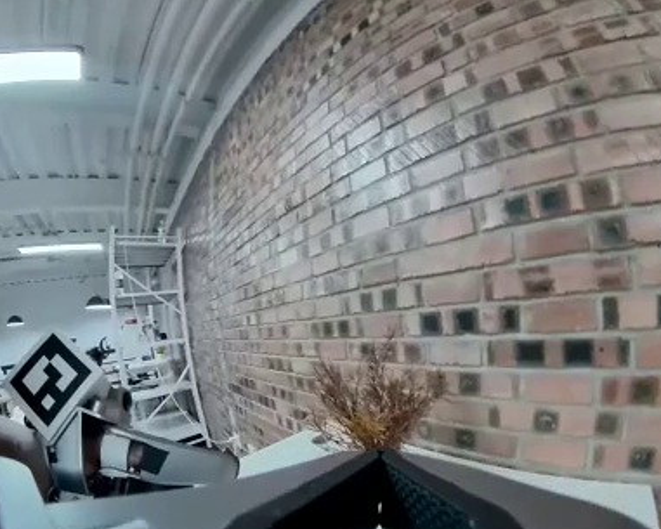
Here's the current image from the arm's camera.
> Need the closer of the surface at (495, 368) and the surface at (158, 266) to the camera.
the surface at (495, 368)
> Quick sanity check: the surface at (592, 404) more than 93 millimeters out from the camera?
yep
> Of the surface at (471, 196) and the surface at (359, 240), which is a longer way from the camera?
the surface at (359, 240)
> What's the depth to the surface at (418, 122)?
533 millimeters
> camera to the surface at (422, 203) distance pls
513 millimeters
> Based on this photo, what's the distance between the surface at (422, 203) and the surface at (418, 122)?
188 millimeters
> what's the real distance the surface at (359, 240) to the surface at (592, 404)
579 millimeters
